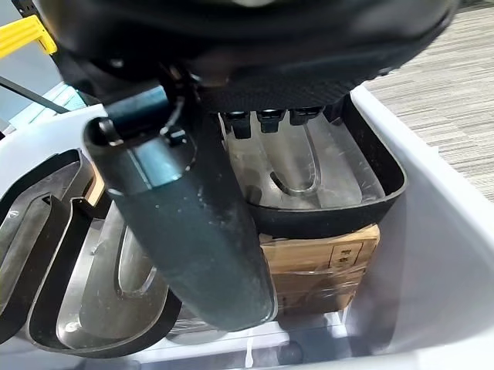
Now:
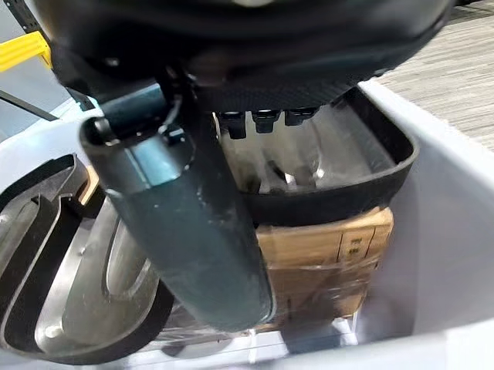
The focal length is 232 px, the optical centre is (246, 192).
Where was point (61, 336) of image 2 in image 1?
[79, 330]
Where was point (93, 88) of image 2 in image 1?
on the gripper
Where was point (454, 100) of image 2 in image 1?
[455, 95]
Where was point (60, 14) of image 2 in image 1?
on the gripper
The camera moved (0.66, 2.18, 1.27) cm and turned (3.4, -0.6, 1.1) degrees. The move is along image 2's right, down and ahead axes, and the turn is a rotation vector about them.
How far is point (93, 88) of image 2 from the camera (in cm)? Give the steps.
Match in image 1: it moves with the camera, so can't triangulate
Depth by eye ≈ 5.0 cm
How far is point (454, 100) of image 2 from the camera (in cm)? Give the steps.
Match in image 1: (455, 95)
Lens distortion: small
Without the rotation = (455, 95) rotated by (-3.4, 0.6, -1.1) degrees = (453, 106)
Disparity in y = 106 − 100 = 6 px, too small to triangulate
Depth by eye ≈ 106.2 cm
